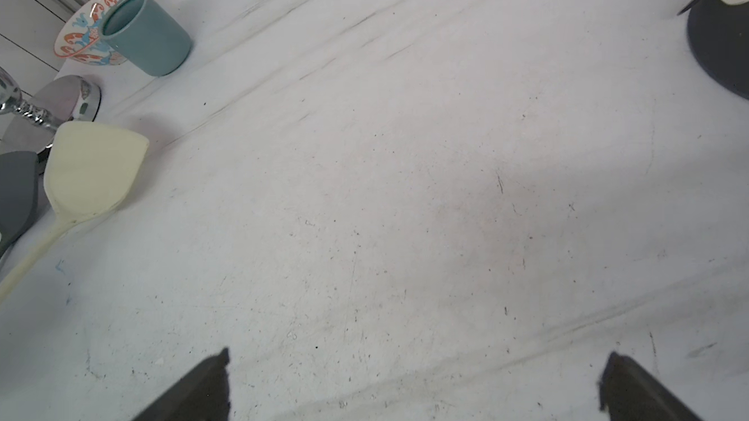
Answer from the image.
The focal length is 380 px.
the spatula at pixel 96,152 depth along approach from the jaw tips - 28.3 centimeters
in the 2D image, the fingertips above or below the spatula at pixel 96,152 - Below
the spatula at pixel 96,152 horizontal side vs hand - Left
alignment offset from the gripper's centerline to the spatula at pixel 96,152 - Left by 32.9 centimeters / down by 7.5 centimeters
